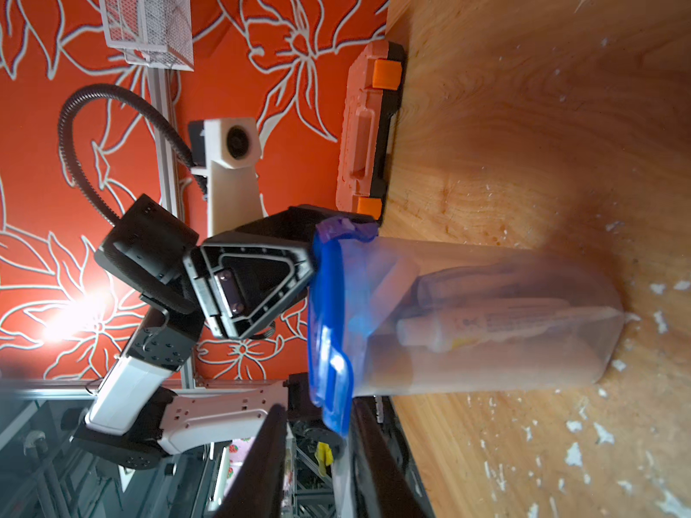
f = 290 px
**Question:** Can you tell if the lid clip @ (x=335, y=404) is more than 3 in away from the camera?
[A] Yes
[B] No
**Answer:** A

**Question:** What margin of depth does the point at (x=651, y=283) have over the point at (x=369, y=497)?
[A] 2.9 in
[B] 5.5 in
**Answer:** A

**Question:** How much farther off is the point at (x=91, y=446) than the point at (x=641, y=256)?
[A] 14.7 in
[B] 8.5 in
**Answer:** B

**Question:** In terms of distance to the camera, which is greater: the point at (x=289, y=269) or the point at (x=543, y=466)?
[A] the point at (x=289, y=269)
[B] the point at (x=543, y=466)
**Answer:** B

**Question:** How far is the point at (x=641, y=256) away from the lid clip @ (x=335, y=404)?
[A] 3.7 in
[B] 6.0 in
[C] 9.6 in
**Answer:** B

